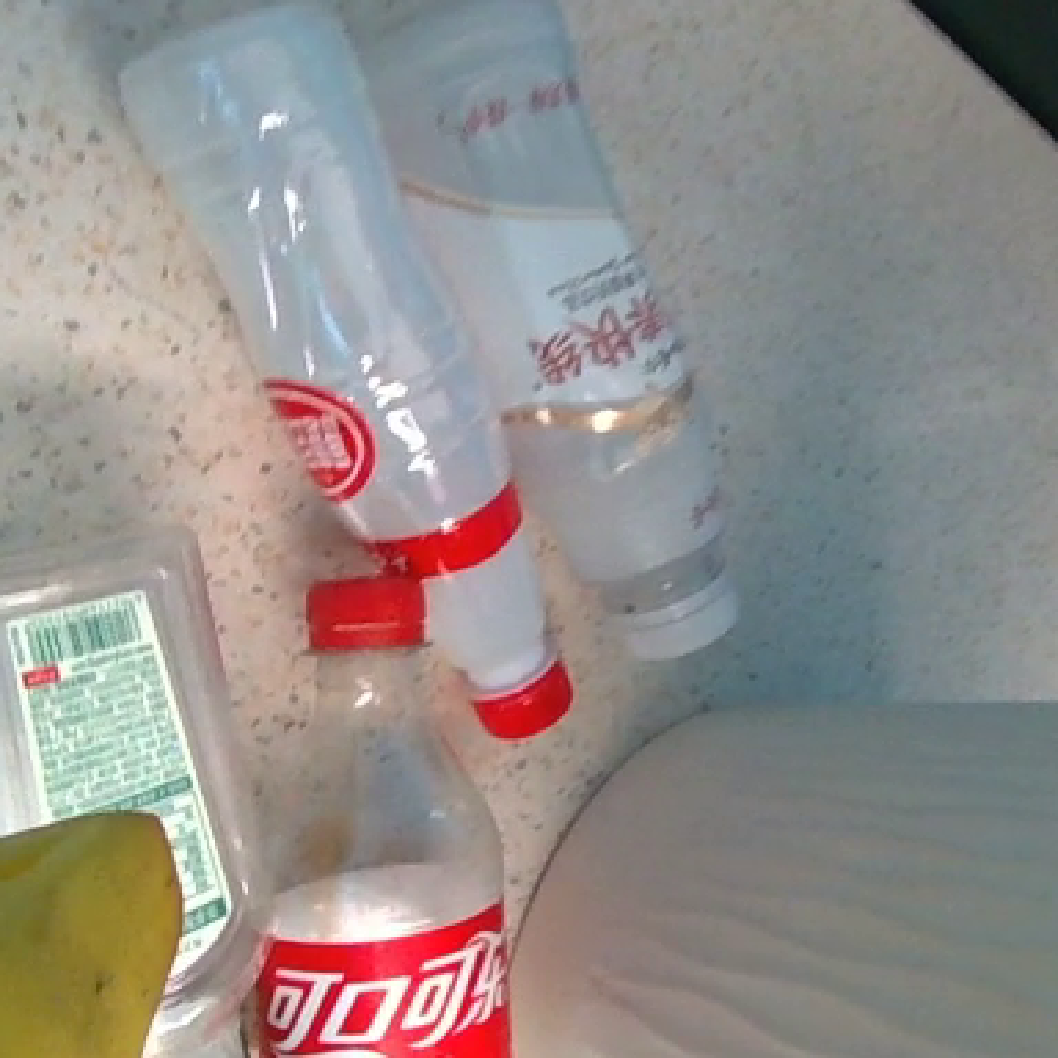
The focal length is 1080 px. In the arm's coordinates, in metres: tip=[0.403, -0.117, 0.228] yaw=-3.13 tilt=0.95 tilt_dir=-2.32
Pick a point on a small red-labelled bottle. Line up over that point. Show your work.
Small red-labelled bottle: at (370, 444)
Going straight down, the gripper lands at: (95, 751)
Gap right in the picture: about 0.063 m
Gap up in the picture: about 0.071 m
Picture right, in the arm's axes = (cos(yaw), sin(yaw)) = (cos(-3.13), sin(-3.13)) = (-1.000, -0.012)
Picture up, in the arm's axes = (-sin(yaw), cos(yaw)) = (0.012, -1.000)
Move = gap right * picture right + gap up * picture up = 0.063 * (-1.000, -0.012) + 0.071 * (0.012, -1.000) = (-0.062, -0.072) m
Target = tip + move = (0.403, -0.117) + (-0.062, -0.072) = (0.341, -0.189) m
Length of the move = sqrt((-0.062)^2 + (-0.072)^2) = 0.095 m
Lined up before moving (within 0.02 m)? 0.095 >= 0.02, so no
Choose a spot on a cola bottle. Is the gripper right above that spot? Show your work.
Cola bottle: at (378, 996)
Going straight down, the gripper lands at: (95, 751)
Gap right in the picture: about 0.064 m
Gap up in the picture: about -0.057 m
Picture right, in the arm's axes = (cos(yaw), sin(yaw)) = (cos(-3.13), sin(-3.13)) = (-1.000, -0.012)
Picture up, in the arm's axes = (-sin(yaw), cos(yaw)) = (0.012, -1.000)
Move = gap right * picture right + gap up * picture up = 0.064 * (-1.000, -0.012) + (-0.057) * (0.012, -1.000) = (-0.065, 0.056) m
Target = tip + move = (0.403, -0.117) + (-0.065, 0.056) = (0.338, -0.061) m
Length of the move = sqrt((-0.065)^2 + 0.056^2) = 0.086 m
Lined up (within 0.02 m)? 0.086 >= 0.02, so no
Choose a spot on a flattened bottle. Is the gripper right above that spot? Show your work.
Flattened bottle: at (326, 265)
Going straight down, the gripper lands at: (95, 751)
Gap right in the picture: about 0.044 m
Gap up in the picture: about 0.110 m
Picture right, in the arm's axes = (cos(yaw), sin(yaw)) = (cos(-3.13), sin(-3.13)) = (-1.000, -0.012)
Picture up, in the arm's axes = (-sin(yaw), cos(yaw)) = (0.012, -1.000)
Move = gap right * picture right + gap up * picture up = 0.044 * (-1.000, -0.012) + 0.110 * (0.012, -1.000) = (-0.043, -0.111) m
Target = tip + move = (0.403, -0.117) + (-0.043, -0.111) = (0.360, -0.228) m
Length of the move = sqrt((-0.043)^2 + (-0.111)^2) = 0.119 m
Lined up (within 0.02 m)? 0.119 >= 0.02, so no
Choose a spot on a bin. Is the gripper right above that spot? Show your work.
Bin: at (938, 924)
Going straight down, the gripper lands at: (95, 751)
Gap right in the picture: about 0.157 m
Gap up in the picture: about -0.041 m
Picture right, in the arm's axes = (cos(yaw), sin(yaw)) = (cos(-3.13), sin(-3.13)) = (-1.000, -0.012)
Picture up, in the arm's axes = (-sin(yaw), cos(yaw)) = (0.012, -1.000)
Move = gap right * picture right + gap up * picture up = 0.157 * (-1.000, -0.012) + (-0.041) * (0.012, -1.000) = (-0.157, 0.039) m
Target = tip + move = (0.403, -0.117) + (-0.157, 0.039) = (0.246, -0.078) m
Length of the move = sqrt((-0.157)^2 + 0.039^2) = 0.162 m
Lined up (within 0.02 m)? 0.162 >= 0.02, so no
